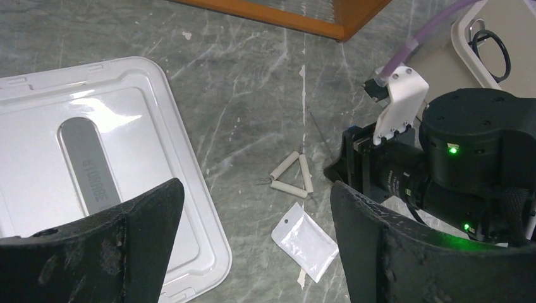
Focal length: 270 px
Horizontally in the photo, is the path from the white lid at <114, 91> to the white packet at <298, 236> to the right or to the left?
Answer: right
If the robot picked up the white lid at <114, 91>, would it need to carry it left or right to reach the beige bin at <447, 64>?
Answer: right
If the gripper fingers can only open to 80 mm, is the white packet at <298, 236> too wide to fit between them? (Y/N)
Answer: N.
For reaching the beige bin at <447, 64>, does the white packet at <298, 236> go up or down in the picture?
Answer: up
